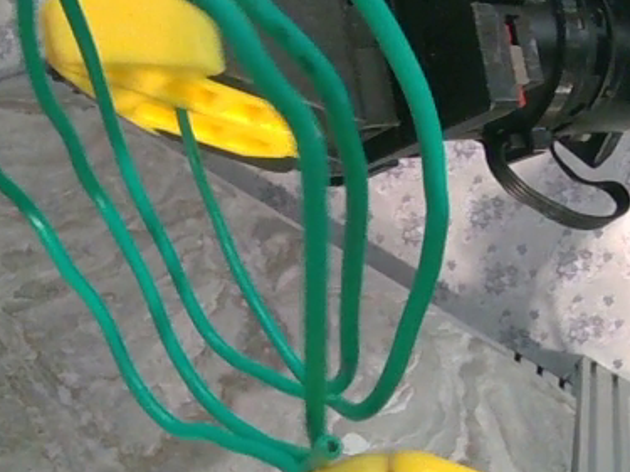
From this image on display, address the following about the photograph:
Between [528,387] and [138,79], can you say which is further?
[528,387]

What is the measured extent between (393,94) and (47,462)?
37.9 cm

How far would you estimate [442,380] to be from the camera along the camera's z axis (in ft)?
2.10

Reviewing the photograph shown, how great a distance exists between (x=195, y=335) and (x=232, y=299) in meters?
0.07

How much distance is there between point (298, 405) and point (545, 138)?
0.39m

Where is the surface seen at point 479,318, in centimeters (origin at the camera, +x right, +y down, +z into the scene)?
(20.3, 10.1, 79.8)

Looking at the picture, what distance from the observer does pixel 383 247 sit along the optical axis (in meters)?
0.81

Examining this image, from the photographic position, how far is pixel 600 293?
2.397 feet

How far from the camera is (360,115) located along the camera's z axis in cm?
15.6

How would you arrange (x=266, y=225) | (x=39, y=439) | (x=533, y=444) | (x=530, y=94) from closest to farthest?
1. (x=530, y=94)
2. (x=39, y=439)
3. (x=533, y=444)
4. (x=266, y=225)

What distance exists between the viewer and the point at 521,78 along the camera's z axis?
0.15 metres

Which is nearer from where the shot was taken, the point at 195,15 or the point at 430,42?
the point at 195,15

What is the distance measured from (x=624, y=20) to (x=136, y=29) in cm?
15.1

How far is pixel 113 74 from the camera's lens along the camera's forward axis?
0.15 metres

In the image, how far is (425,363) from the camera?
2.140ft

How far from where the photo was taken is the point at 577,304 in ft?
2.45

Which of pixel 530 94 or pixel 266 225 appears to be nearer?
pixel 530 94

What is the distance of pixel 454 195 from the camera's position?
747 mm

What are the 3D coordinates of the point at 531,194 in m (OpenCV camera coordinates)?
(0.071, -0.014, 0.210)

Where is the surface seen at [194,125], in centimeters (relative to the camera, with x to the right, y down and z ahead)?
(-3.0, -2.8, 16.9)

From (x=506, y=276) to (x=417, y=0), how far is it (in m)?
0.64

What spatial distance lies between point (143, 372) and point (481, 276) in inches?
16.68

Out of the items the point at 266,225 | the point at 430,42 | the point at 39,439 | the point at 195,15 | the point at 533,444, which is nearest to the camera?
the point at 195,15
